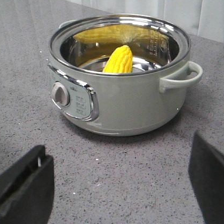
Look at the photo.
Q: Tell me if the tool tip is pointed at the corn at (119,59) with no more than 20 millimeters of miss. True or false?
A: False.
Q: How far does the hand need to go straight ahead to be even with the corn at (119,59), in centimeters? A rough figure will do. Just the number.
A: 37
